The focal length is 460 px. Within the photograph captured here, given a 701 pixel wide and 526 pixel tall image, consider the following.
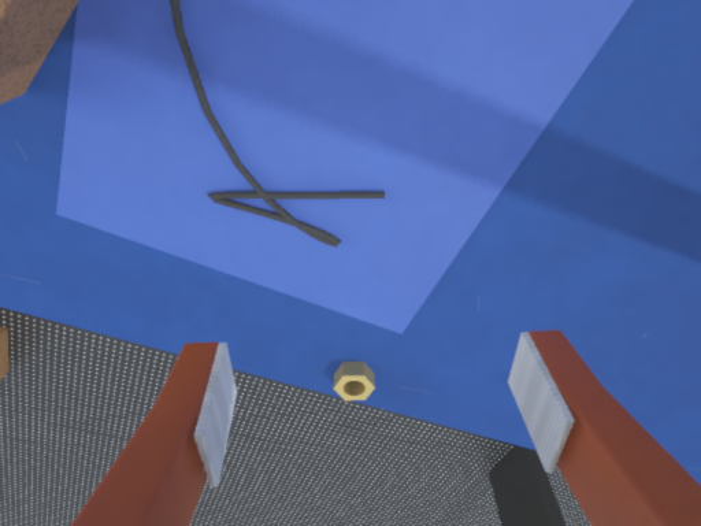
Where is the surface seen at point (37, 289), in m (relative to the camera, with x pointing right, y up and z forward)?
(-0.252, -0.022, 0.374)

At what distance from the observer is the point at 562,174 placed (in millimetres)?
314

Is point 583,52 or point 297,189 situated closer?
point 583,52

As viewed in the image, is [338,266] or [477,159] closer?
[477,159]

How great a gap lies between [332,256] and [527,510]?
5.682ft

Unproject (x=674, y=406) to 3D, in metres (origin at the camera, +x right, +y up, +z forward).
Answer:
(0.313, -0.138, 0.449)

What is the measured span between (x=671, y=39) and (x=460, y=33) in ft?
0.400

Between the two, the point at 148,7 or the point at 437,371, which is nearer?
the point at 148,7

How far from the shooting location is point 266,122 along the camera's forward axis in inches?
11.61

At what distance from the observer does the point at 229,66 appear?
0.276 meters

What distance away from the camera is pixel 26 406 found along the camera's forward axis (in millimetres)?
1731

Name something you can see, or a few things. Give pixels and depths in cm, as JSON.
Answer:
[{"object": "nut", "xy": [353, 388], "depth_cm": 42.5}]

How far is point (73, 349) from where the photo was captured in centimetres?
156.4

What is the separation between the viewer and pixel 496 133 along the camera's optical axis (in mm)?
298

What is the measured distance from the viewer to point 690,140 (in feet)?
0.985

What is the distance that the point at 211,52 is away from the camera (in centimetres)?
27.2

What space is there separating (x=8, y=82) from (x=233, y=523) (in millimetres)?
2402

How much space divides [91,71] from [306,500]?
2165 mm
